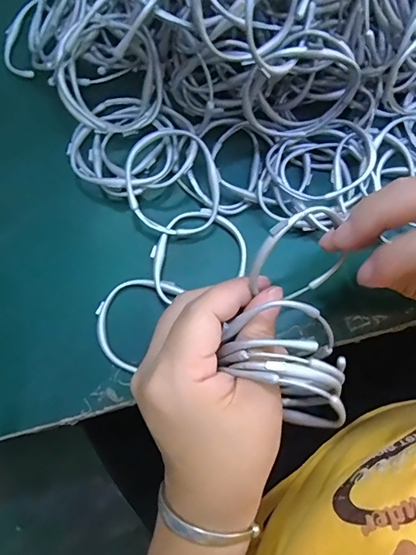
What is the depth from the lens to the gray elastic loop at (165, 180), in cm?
27.0
